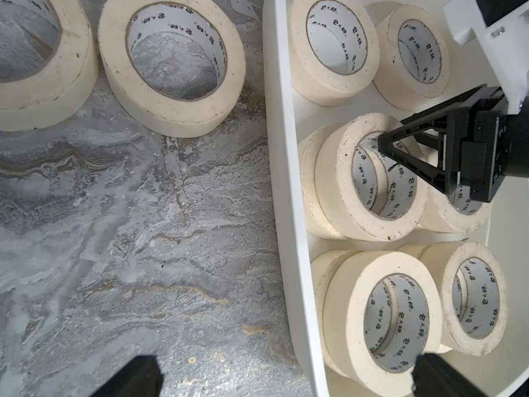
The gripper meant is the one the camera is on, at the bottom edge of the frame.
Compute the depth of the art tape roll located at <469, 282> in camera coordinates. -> 340 mm
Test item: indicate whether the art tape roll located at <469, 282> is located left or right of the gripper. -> right
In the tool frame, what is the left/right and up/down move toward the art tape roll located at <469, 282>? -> right by 219 mm and down by 137 mm
